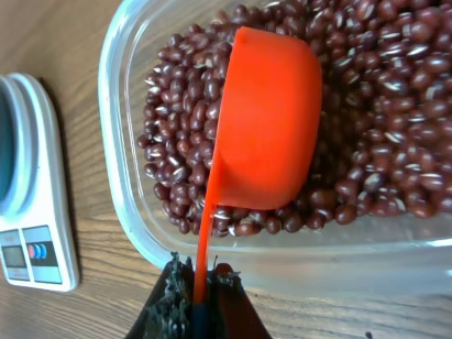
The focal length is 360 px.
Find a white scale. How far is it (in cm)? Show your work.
Pixel: (30, 219)
Endpoints: (11, 74), (41, 288)
Apparent size = √((41 − 11)² + (288 − 74)²) = 216 px
True size ≈ 21.1 cm
Distance from the camera = focal length × true size ÷ apparent size = 360 × 21.1 ÷ 216 = 35.2 cm
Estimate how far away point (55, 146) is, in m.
0.328
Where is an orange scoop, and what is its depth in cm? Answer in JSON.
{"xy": [272, 97], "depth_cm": 10.4}
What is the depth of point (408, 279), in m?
0.146
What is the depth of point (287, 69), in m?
0.106
